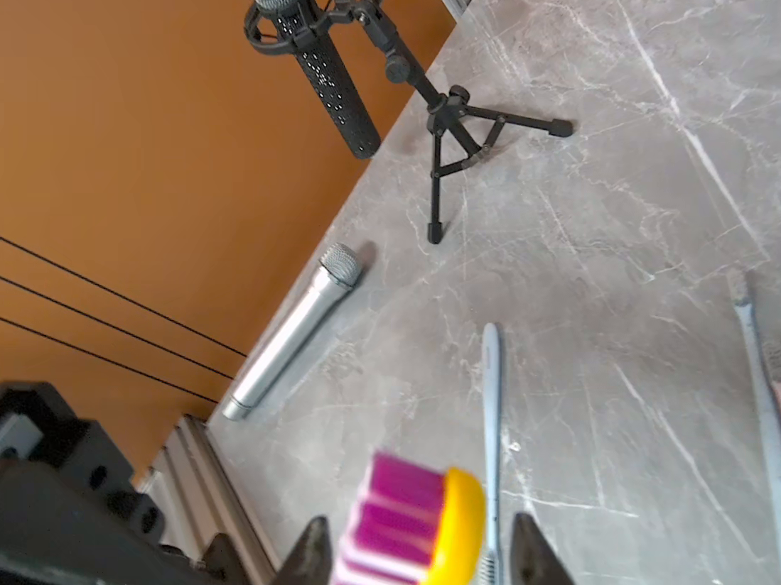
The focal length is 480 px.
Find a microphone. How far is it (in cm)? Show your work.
Position in the image: (334, 280)
Edge pixels: (235, 419), (351, 250)
Apparent size = sqrt((351 - 235)**2 + (419 - 250)**2) = 205 px
Actual size ~ 23.5 cm
Depth = focal length * actual size / apparent size = 480 * 23.5 / 205 = 55.0 cm
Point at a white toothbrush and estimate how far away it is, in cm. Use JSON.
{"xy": [490, 581], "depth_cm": 31.7}
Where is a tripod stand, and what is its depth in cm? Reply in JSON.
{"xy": [448, 105], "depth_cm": 45.7}
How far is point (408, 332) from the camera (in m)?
0.47
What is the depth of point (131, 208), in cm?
57.1
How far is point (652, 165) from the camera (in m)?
0.39
